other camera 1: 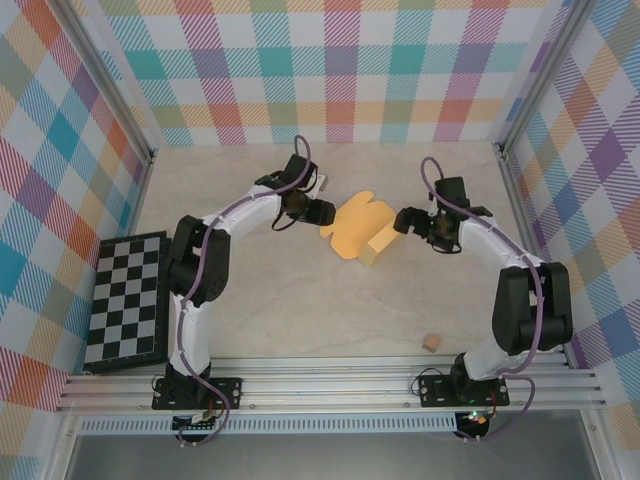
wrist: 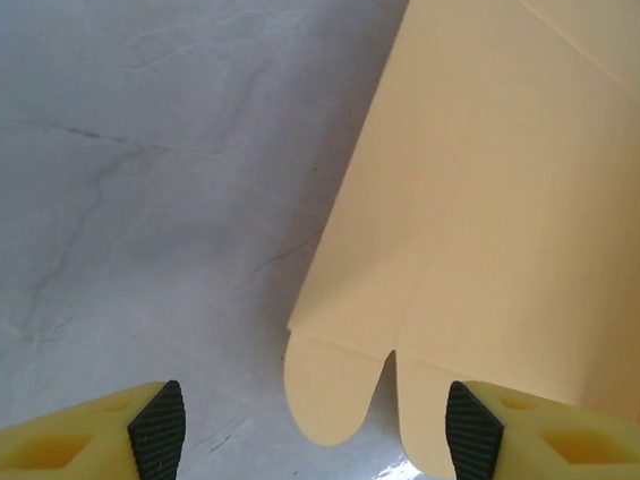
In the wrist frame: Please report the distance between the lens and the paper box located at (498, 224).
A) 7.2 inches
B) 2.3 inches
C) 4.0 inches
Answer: A
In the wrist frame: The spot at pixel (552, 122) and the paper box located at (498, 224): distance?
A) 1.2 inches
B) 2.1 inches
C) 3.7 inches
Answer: B
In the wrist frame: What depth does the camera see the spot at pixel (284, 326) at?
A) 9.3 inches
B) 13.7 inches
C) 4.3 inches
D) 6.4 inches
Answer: D
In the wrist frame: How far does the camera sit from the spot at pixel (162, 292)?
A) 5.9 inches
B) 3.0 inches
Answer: A
